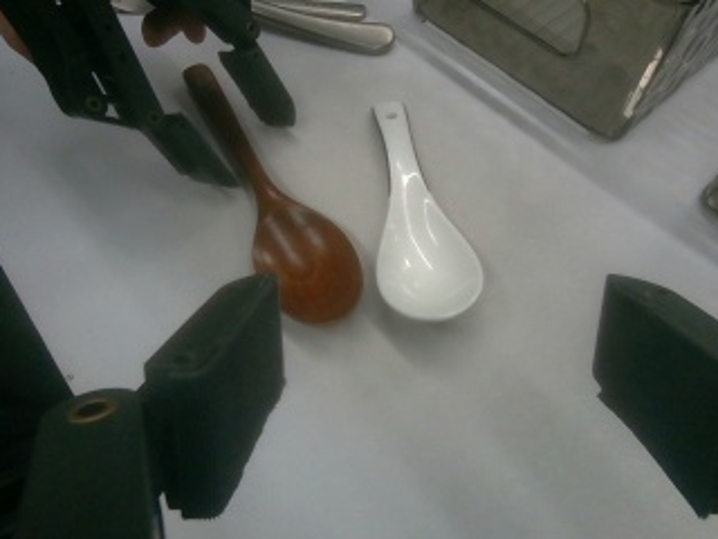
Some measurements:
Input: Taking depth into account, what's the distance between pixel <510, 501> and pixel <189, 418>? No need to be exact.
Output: 14 centimetres
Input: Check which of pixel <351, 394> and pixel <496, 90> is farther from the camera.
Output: pixel <496, 90>
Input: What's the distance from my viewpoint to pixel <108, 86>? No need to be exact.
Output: 19 centimetres
